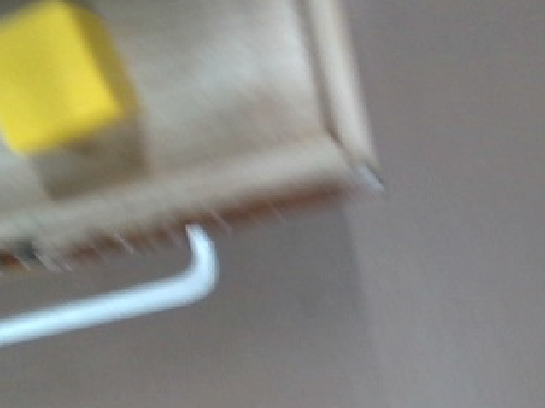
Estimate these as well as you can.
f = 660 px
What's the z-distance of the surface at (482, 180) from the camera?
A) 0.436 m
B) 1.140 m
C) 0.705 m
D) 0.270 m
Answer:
A)
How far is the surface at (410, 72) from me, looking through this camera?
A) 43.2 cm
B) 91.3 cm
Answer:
A)
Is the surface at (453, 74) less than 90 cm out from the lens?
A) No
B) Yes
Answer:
B)
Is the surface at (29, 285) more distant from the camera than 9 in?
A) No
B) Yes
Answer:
B)
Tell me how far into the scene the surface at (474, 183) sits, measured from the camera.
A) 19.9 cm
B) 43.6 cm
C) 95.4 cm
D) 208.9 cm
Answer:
B)
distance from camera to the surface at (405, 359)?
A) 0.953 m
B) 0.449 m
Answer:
B)
